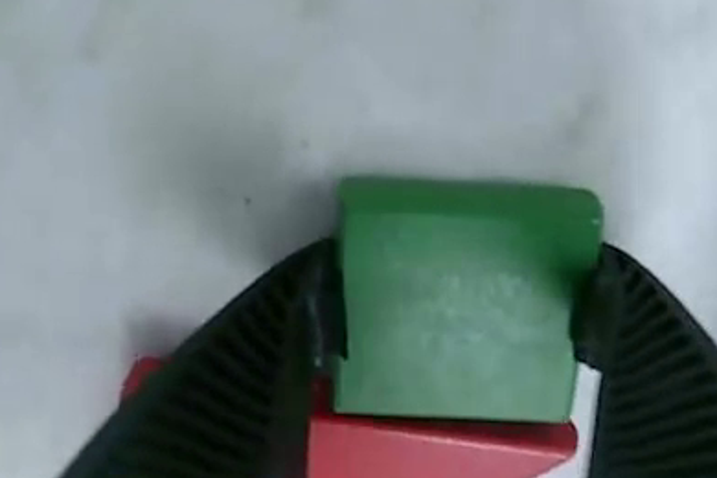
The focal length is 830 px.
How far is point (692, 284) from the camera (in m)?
0.12
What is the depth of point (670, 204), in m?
0.11
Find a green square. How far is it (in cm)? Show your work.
Position in the image: (462, 333)
Edge pixels: (342, 294), (574, 307)
Size in the image = √((574 − 342)² + (307 − 294)²) = 232 px
Physical size ≈ 3.1 cm
Distance = focal length × physical size ÷ size in the image = 830 × 3.1 ÷ 232 = 11.1 cm
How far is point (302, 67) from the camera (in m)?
0.10
